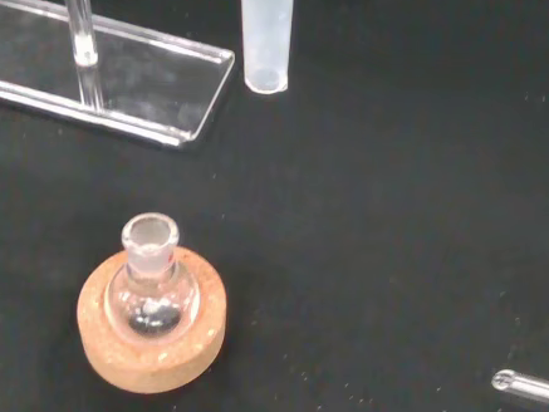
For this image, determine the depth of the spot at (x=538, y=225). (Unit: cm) The spot at (x=538, y=225) is at a depth of 51.0cm.
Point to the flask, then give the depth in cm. (x=152, y=288), 39.4cm
